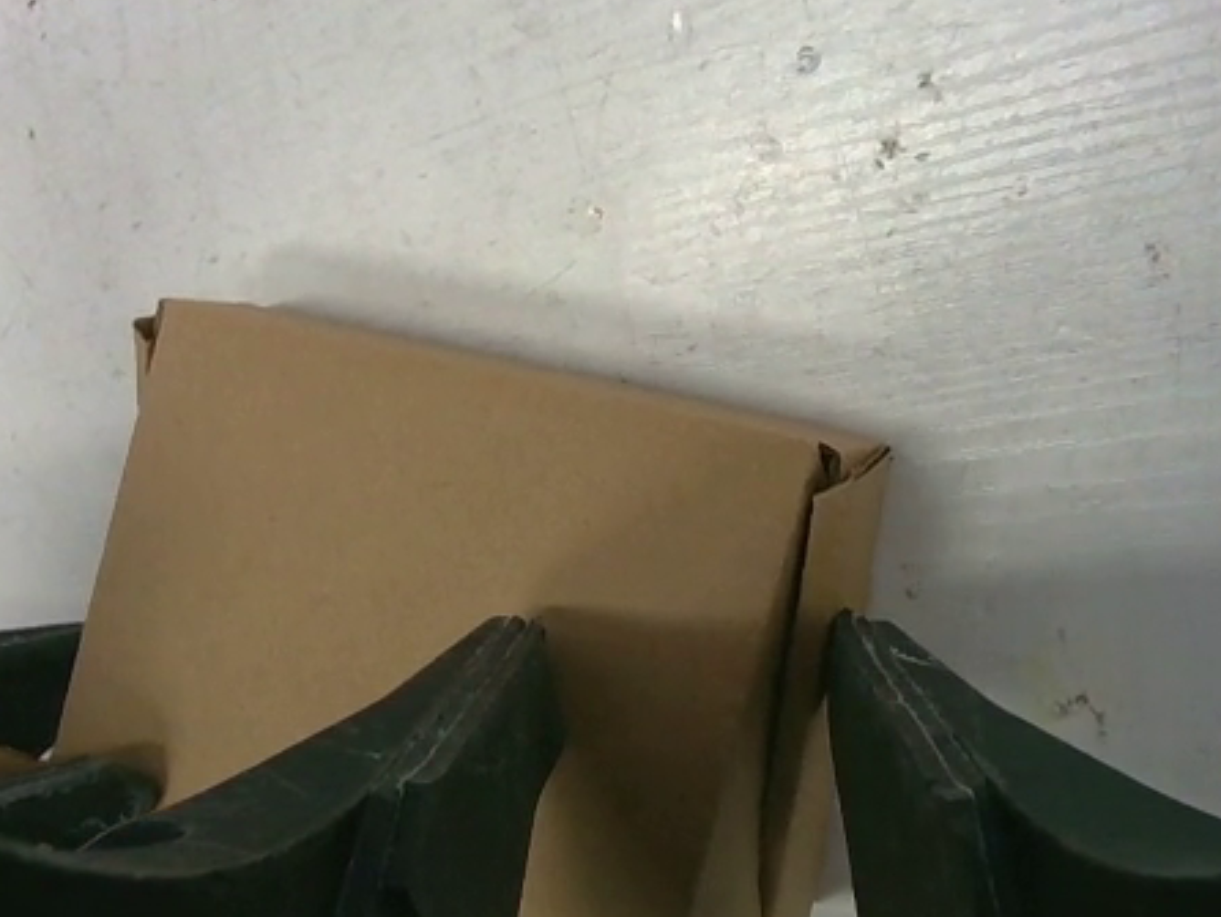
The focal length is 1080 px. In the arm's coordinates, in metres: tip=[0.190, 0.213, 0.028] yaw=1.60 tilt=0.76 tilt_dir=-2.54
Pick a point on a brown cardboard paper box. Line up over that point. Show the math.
Brown cardboard paper box: at (343, 494)
Spot straight below the gripper: (671, 591)
Gap right in the image ≈ -0.056 m
Gap up in the image ≈ 0.008 m
Image right, in the arm's axes = (cos(yaw), sin(yaw)) = (cos(1.60), sin(1.60)) = (-0.029, 1.000)
Image up, in the arm's axes = (-sin(yaw), cos(yaw)) = (-1.000, -0.029)
Move = gap right × image right + gap up × image up = -0.056 × (-0.029, 1.000) + 0.008 × (-1.000, -0.029) = (-0.006, -0.056) m
Target = tip + move = (0.190, 0.213) + (-0.006, -0.056) = (0.184, 0.157) m
Distance to move = √((-0.006)² + (-0.056)²) = 0.056 m
Already lined up (within 0.02 m)? 0.056 ≥ 0.02, so no
